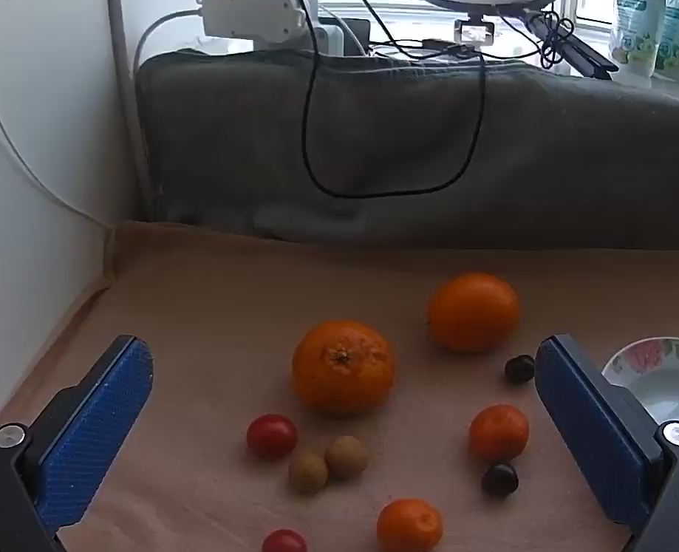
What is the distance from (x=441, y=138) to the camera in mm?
389

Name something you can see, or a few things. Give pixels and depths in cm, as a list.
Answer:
- power strip (250, 12): 37.5 cm

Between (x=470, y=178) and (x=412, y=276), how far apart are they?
0.361 ft

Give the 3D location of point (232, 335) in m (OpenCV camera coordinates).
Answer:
(-0.092, 0.053, 0.386)

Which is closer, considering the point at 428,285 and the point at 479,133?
the point at 479,133

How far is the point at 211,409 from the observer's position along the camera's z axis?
0.325 meters

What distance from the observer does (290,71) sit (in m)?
0.382

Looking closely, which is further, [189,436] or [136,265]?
[136,265]

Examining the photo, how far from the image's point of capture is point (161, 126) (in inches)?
16.74

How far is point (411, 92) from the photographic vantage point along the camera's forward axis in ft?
1.208

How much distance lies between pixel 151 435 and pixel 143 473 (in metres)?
0.033

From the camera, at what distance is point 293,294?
428 millimetres

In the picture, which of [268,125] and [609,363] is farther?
[268,125]

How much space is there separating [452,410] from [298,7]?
36.1cm

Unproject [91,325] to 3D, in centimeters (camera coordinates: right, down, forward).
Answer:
(-23.3, 5.4, 38.4)

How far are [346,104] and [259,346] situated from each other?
0.221 metres

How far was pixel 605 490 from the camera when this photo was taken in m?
0.071

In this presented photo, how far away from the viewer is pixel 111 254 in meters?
0.437
